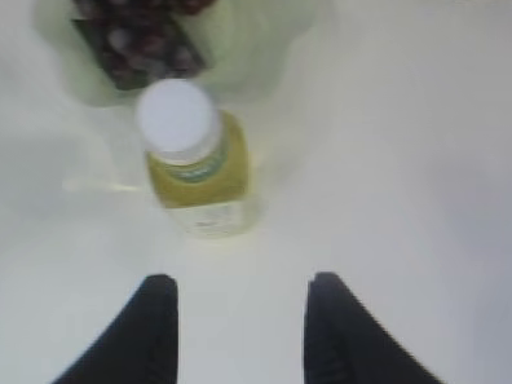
<question>How far are the fingers' ends from the bottle at (197, 151)?</question>
<answer>Straight-line range from the fingertips to the bottle at (197, 151): 19.4 centimetres.</answer>
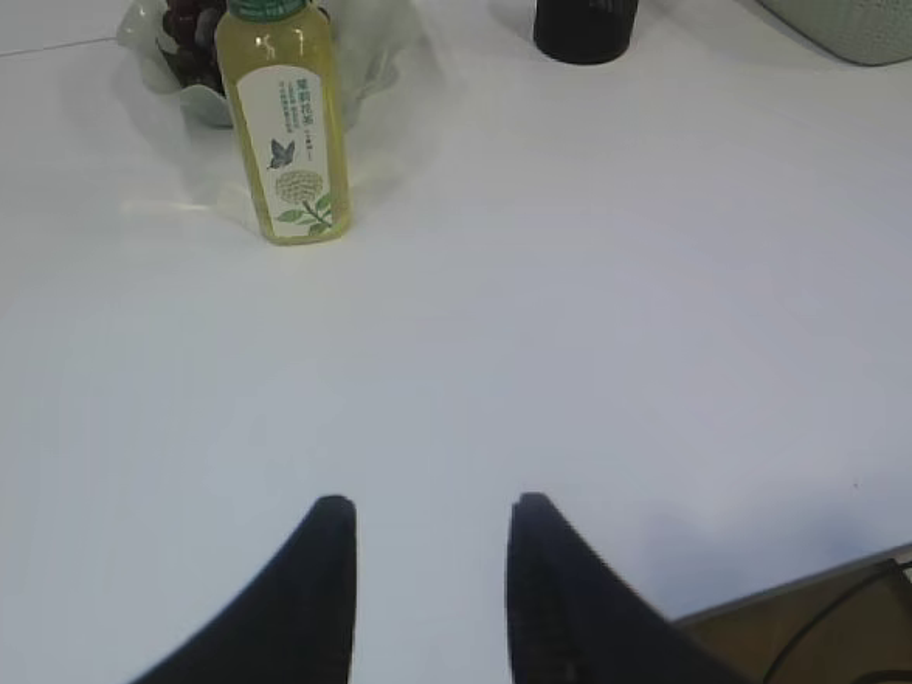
<question>How far are the fingers' ends from the bottle at (276, 58)?</question>
<answer>Straight-line range from the fingertips to the bottle at (276, 58): 33.5 centimetres.</answer>
